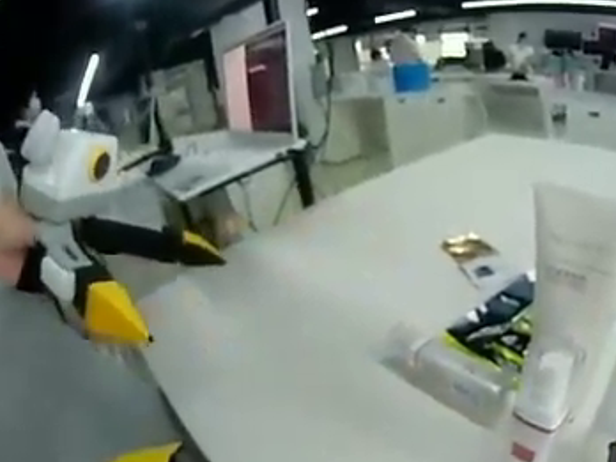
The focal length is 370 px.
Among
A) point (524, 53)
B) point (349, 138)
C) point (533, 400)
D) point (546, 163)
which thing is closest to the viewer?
point (533, 400)

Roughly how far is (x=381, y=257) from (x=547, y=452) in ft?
1.238

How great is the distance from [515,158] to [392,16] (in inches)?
193.77

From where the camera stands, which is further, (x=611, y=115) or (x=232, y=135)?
(x=611, y=115)

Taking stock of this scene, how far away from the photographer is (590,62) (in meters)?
3.498

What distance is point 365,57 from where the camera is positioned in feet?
16.483

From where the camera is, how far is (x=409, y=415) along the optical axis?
0.266 meters

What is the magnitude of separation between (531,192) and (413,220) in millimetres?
253

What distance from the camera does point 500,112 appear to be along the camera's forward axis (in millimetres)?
1839

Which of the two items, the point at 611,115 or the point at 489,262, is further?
the point at 611,115

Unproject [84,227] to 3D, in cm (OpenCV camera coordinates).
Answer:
(-18.6, -1.0, 27.1)

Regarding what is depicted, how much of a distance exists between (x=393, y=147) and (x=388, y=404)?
2.988 meters

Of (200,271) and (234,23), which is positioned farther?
(234,23)

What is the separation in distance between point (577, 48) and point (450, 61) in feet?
6.081

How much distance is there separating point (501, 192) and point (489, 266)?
0.284 meters

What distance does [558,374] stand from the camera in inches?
5.28

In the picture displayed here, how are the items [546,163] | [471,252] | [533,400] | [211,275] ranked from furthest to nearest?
[546,163], [211,275], [471,252], [533,400]

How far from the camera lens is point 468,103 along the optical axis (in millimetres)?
2298

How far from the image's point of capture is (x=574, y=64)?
375.5cm

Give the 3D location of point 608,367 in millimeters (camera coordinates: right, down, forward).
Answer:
(258, 115, 234)

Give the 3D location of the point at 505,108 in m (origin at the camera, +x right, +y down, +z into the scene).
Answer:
(1.038, -0.717, 1.798)

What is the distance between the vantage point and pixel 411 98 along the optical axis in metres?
2.719

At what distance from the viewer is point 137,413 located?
312mm
